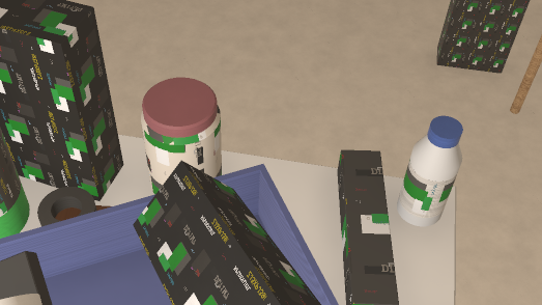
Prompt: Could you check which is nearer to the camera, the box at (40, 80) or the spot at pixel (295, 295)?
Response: That's the spot at pixel (295, 295).

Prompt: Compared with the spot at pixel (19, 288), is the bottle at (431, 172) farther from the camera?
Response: yes

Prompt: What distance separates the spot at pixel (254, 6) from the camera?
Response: Looks like 95.8 inches.

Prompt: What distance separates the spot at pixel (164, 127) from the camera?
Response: 25.3 inches from the camera.

